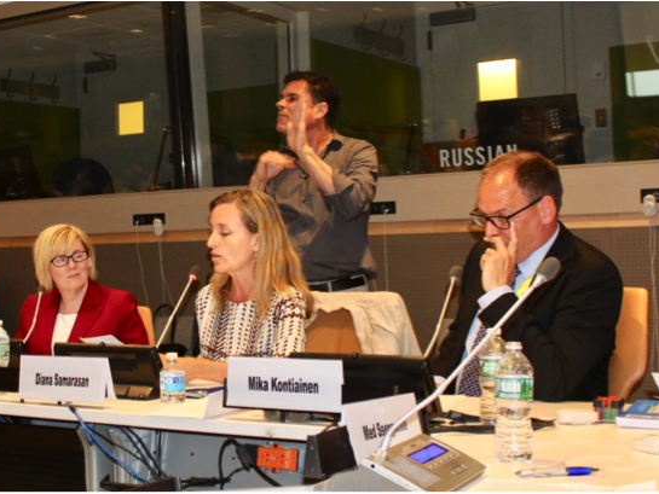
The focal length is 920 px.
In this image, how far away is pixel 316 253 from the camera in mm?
3341

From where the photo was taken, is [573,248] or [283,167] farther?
[283,167]

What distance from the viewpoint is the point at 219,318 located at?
2.66 metres

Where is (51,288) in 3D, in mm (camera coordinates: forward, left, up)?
(3000, 926, -137)

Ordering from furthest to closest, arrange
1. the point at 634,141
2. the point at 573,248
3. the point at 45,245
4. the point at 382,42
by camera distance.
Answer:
the point at 382,42 > the point at 634,141 > the point at 45,245 > the point at 573,248

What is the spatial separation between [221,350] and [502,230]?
85cm

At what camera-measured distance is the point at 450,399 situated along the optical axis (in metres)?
2.18

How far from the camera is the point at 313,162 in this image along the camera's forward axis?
321 centimetres

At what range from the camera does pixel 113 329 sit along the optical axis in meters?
2.85

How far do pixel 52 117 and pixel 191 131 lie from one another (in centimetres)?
115

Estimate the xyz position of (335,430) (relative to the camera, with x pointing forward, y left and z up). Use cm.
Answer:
(132, -1, -26)

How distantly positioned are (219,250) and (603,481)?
1.41 meters

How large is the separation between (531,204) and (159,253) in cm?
313

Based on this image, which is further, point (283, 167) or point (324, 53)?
point (324, 53)

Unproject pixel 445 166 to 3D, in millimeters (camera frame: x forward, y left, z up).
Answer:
(4602, -573, 402)

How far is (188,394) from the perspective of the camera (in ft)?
7.52

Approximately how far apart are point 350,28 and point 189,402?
3.75 metres

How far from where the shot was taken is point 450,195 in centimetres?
427

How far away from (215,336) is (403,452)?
1.42m

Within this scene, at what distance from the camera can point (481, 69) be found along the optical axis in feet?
16.9

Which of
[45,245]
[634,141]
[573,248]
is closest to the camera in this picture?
[573,248]

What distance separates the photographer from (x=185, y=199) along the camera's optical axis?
504 centimetres

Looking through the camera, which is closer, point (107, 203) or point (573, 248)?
point (573, 248)
